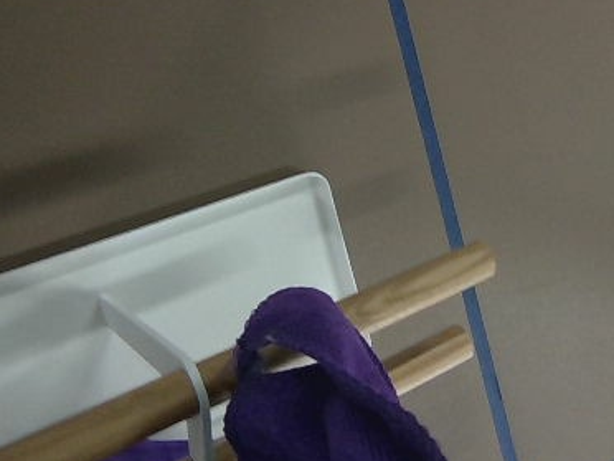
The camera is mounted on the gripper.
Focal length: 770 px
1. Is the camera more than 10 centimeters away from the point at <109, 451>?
yep
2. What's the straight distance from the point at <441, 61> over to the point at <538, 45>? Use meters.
0.077 meters
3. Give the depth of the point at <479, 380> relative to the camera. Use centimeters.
46.8 centimeters
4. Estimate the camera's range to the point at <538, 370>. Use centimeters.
48.8 centimeters
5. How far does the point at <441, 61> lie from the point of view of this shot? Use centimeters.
44.0 centimeters
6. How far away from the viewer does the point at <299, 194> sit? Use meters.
0.405 meters
